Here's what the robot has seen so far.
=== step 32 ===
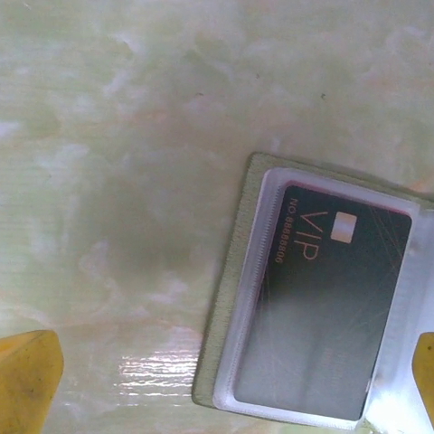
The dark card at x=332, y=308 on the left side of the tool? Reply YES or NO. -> NO.
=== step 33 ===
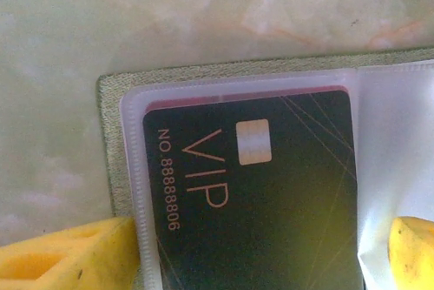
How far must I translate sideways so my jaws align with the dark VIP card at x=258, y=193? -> Left: 0.1 cm.
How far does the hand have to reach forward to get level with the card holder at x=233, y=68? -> 2.4 cm.
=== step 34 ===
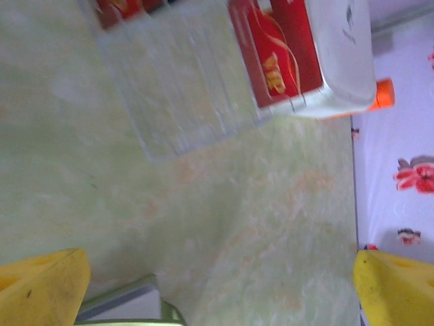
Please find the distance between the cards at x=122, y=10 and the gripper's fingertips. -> 18.0 cm.
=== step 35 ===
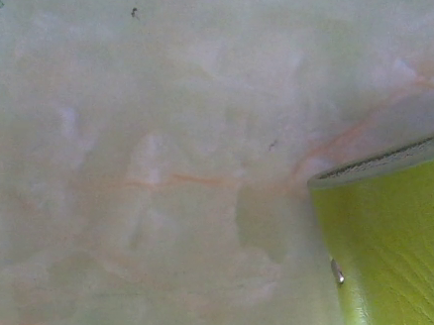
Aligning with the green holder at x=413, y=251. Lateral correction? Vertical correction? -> Right: 3.7 cm / up: 2.2 cm.
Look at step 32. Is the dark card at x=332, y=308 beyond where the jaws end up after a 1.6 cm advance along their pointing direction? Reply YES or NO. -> YES.
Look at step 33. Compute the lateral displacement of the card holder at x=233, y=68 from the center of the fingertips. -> Left: 0.9 cm.
